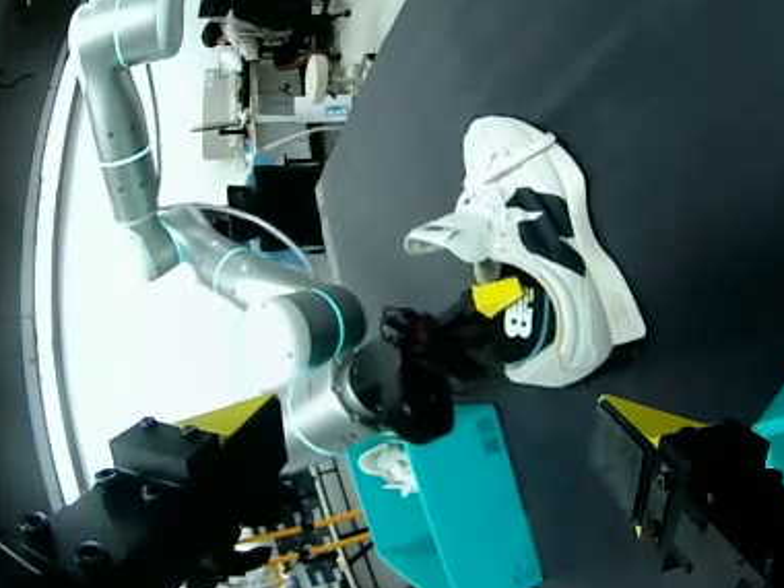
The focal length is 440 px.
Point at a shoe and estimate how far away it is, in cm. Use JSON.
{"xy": [518, 217], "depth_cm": 36.3}
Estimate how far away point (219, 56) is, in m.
3.582
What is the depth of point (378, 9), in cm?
270.4
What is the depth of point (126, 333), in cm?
263.1
